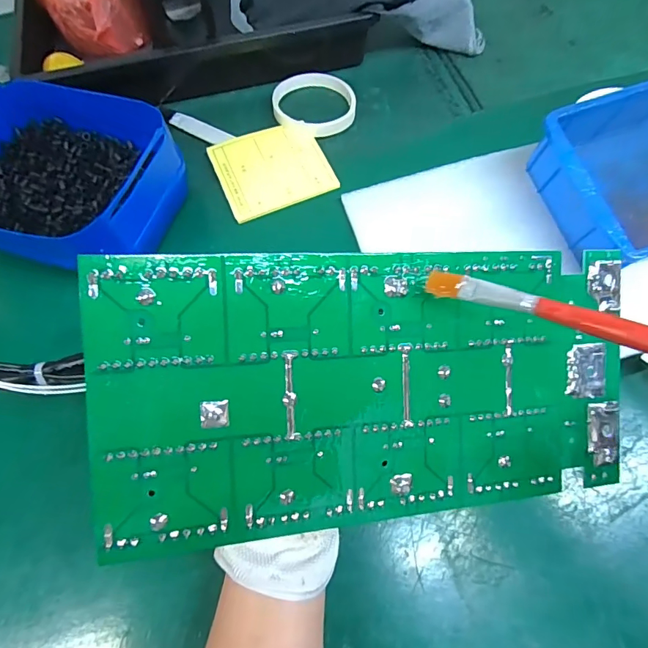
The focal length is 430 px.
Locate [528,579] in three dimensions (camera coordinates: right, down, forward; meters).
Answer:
(0.138, 0.172, 0.292)

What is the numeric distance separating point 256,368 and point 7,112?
41.2 cm

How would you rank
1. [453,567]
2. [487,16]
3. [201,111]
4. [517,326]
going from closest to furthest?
1. [517,326]
2. [453,567]
3. [201,111]
4. [487,16]

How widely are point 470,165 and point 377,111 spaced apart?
0.127 m

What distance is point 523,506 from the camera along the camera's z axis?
1.011 ft

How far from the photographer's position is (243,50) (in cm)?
44.8

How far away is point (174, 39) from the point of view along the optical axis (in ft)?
1.651

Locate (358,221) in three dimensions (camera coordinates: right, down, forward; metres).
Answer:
(0.032, -0.094, 0.399)

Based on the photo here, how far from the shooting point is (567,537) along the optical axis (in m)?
0.299

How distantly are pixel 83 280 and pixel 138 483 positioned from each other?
94mm

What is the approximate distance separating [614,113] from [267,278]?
34.1 centimetres

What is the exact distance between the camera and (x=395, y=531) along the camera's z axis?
0.997 feet

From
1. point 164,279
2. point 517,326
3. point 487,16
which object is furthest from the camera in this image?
point 487,16

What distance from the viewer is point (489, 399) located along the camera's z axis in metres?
0.238

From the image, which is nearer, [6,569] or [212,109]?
[6,569]

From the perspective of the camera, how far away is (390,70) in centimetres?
49.1

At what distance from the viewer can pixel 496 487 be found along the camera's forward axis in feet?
0.787

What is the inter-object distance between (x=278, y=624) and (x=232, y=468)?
0.338 ft

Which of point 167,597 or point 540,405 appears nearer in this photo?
point 540,405

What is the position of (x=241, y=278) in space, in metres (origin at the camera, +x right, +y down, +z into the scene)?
(-0.039, -0.021, 0.203)

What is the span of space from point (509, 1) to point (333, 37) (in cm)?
24.5

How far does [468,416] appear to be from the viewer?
9.26 inches

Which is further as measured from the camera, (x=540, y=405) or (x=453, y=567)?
(x=453, y=567)
